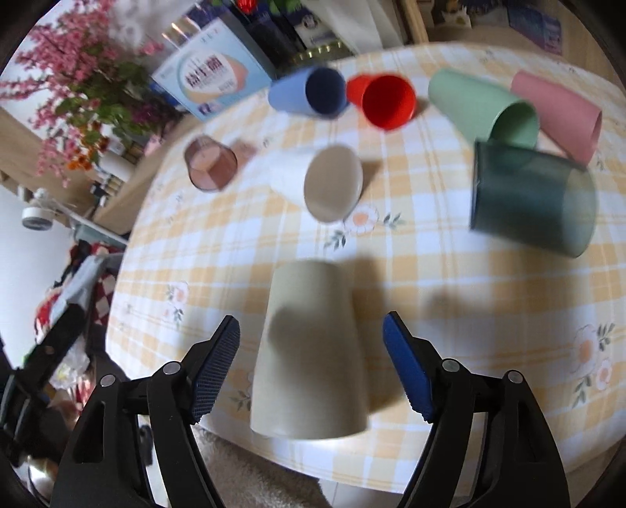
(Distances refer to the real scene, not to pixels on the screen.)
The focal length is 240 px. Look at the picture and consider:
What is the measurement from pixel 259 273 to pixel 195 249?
0.13m

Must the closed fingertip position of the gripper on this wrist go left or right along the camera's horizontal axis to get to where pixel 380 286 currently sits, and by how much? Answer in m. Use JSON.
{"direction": "right", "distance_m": 0.052}

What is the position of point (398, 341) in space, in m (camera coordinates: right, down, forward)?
(0.037, 0.034, 0.092)

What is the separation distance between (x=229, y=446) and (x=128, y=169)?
49.52 inches

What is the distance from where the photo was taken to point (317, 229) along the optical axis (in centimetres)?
21.8

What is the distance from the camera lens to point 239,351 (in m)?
0.21

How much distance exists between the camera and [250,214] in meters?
0.27

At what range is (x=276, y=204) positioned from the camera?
25.5 cm

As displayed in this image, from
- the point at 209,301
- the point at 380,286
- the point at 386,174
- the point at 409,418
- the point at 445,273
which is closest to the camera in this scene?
the point at 409,418

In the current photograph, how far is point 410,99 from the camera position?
20.0 centimetres

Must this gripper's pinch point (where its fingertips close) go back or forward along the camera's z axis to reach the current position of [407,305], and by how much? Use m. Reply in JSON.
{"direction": "forward", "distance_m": 0.029}

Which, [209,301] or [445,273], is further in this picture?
[209,301]

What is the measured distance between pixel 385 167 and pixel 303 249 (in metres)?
0.11

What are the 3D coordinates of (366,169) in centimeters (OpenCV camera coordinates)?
(5.6, -8.7, 21.8)

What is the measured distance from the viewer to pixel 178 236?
336 millimetres

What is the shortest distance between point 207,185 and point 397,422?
340mm

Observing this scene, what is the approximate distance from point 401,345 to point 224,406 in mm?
191

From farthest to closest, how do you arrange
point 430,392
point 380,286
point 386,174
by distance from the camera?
1. point 386,174
2. point 380,286
3. point 430,392

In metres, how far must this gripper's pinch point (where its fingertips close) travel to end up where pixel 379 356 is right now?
0.06

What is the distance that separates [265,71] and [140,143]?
0.90m

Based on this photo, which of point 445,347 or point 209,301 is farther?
point 209,301

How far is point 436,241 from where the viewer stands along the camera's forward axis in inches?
6.47

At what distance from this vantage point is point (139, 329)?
1.021 feet

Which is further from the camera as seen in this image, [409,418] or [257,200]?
[257,200]

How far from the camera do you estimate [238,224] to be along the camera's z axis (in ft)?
0.89

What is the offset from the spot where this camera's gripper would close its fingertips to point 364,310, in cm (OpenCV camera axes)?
(3.9, 0.0, 4.3)

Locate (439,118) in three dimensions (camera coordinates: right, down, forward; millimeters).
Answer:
(141, -152, 200)
